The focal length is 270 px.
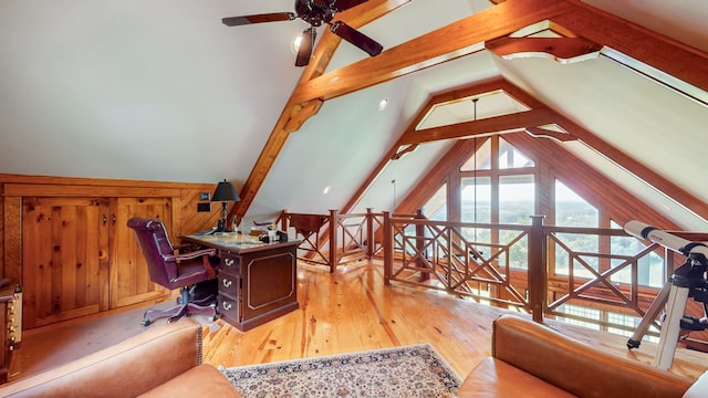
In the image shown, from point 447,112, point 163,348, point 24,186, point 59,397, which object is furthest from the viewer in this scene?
point 447,112

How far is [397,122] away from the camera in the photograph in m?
4.95

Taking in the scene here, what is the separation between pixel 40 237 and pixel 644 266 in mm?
8745

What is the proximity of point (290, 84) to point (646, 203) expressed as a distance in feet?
20.8

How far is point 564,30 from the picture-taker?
1.65 m

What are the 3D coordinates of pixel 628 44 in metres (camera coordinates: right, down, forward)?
(1.50, -0.84, 1.46)

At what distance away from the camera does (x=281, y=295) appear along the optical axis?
294 cm

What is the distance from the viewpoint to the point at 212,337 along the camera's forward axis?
96.7 inches

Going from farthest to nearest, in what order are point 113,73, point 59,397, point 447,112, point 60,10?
point 447,112, point 113,73, point 60,10, point 59,397

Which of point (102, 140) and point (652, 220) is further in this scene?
point (652, 220)

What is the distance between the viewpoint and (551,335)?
51.0 inches

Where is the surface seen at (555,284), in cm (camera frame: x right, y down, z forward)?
(432, 183, 570)

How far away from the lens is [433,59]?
217 centimetres

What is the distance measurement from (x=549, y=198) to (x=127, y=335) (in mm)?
7303

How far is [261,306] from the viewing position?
2.74 metres

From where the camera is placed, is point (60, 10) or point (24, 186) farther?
point (24, 186)

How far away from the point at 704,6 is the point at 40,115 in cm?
410

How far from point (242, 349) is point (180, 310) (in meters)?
0.99

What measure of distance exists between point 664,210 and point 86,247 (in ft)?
26.2

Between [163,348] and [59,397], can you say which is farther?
[163,348]

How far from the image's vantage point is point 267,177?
3891 millimetres

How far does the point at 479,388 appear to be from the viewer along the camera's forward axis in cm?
117

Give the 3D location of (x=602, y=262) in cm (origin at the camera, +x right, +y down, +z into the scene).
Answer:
(486, 125, 522)
